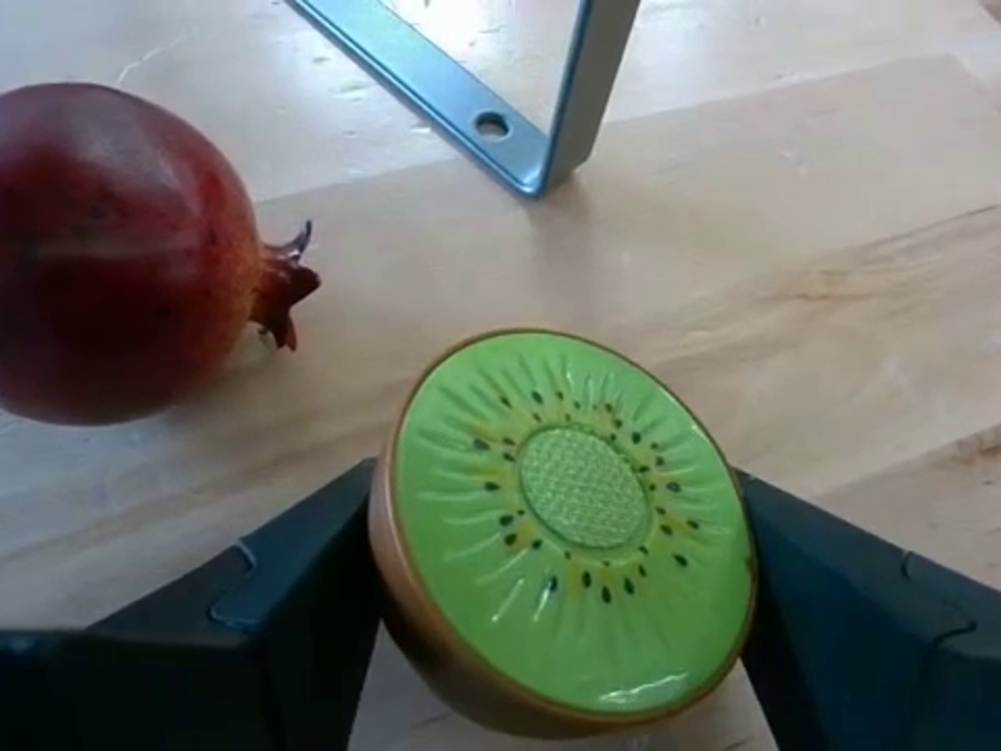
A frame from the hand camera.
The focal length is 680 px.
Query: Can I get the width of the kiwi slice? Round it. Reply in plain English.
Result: Approximately 0.05 m.
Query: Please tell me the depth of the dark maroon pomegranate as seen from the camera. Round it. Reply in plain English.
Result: 0.08 m, roughly.
